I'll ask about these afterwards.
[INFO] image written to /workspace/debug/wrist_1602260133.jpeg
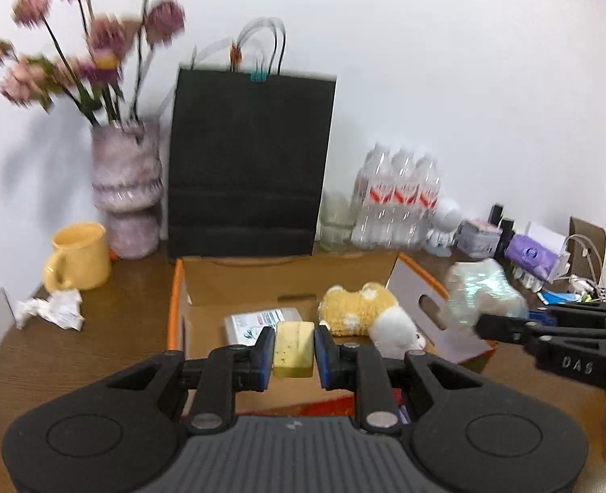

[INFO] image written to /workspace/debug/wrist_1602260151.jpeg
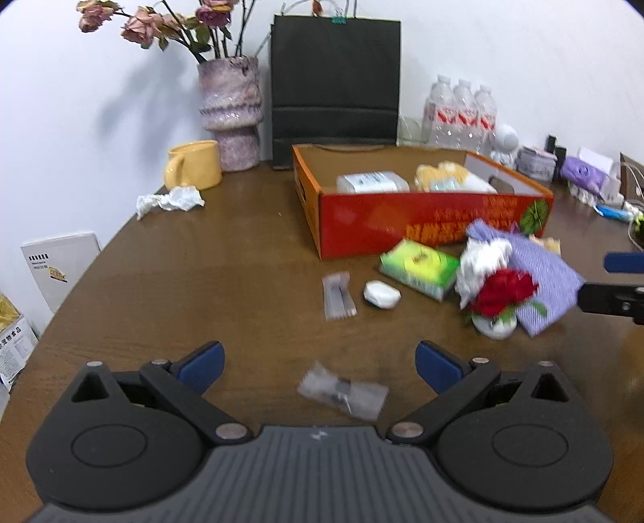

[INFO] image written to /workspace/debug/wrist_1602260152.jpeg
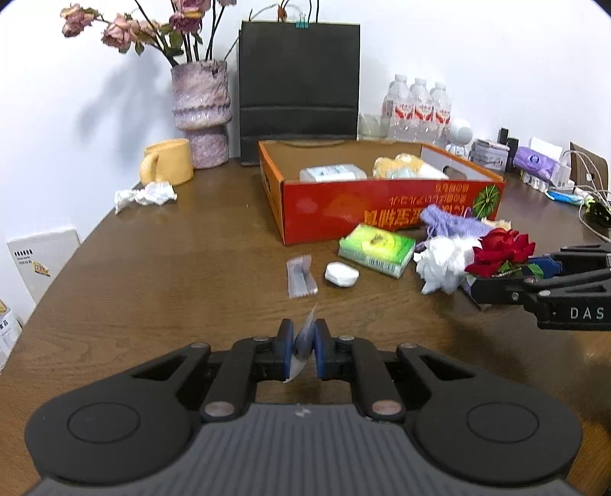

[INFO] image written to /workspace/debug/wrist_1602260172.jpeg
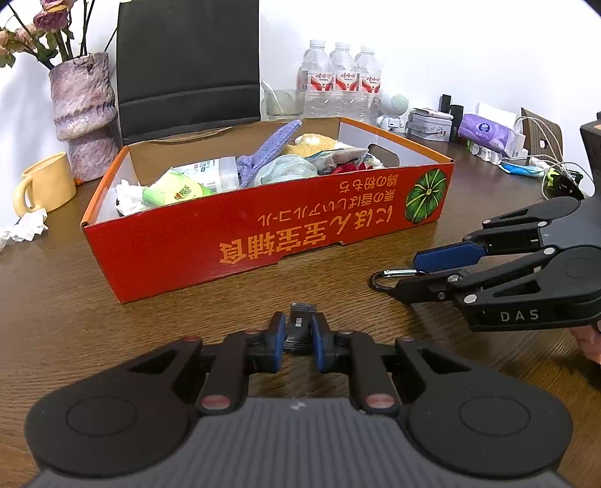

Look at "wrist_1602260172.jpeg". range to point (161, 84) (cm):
37.5
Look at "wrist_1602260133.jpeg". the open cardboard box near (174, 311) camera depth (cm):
26.6
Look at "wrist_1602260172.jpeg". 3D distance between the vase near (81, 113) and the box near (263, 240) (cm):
43.9
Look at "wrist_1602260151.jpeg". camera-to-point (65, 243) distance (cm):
71.4
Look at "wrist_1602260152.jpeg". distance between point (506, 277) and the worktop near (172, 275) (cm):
29.0
